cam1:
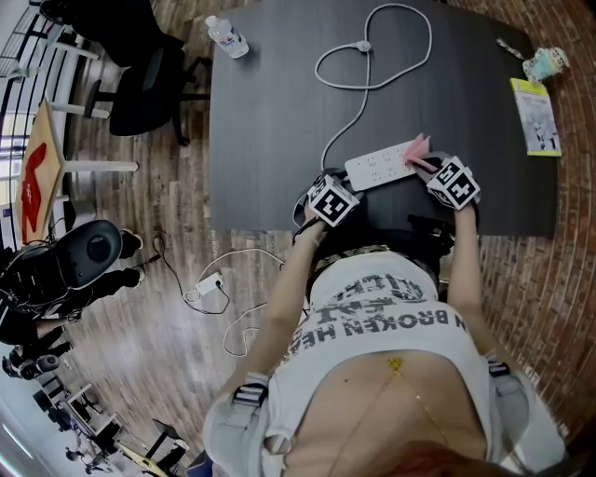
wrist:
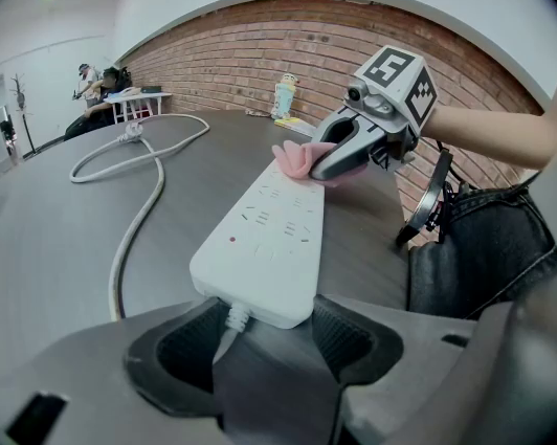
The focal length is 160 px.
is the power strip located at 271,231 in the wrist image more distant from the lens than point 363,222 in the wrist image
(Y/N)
N

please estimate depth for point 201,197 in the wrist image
approximately 0.177 m

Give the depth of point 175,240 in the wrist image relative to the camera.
approximately 0.128 m

